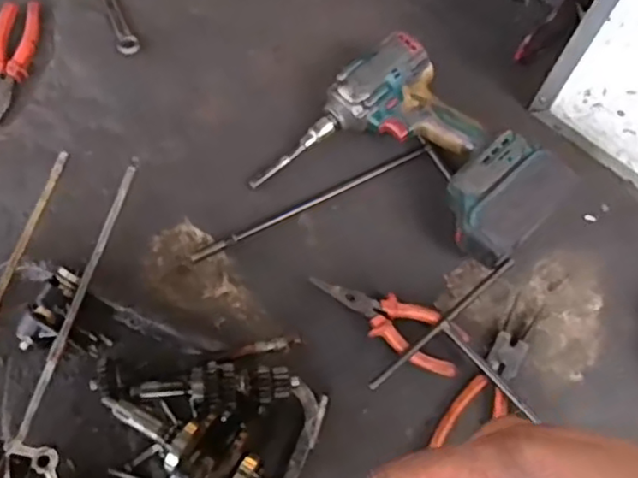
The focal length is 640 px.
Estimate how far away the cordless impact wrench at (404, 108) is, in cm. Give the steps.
Edge pixels: (328, 89), (518, 250)
True span parallel to the image plane ≈ 25.5 cm
Span in the image = √((518 − 328)² + (250 − 89)²) = 249 px
Depth = focal length × true span / span in the image = 640 × 25.5 / 249 = 65.5 cm
